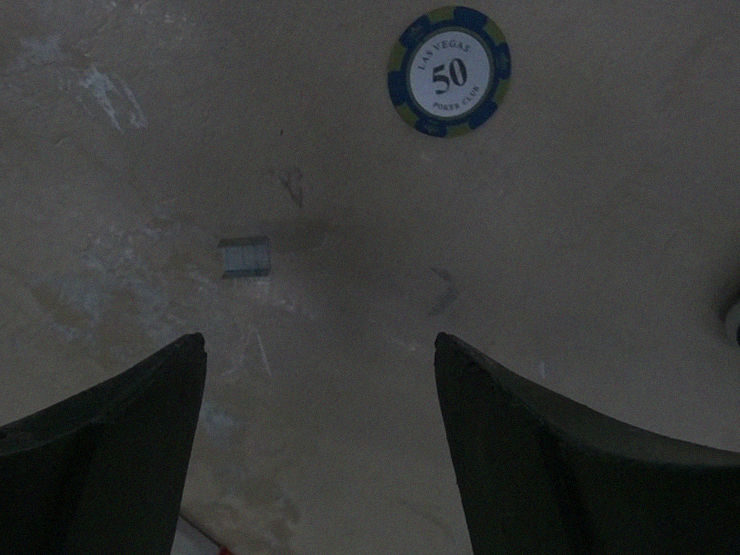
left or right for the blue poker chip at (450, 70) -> right
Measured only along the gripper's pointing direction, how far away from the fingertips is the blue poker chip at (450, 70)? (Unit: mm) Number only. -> 79
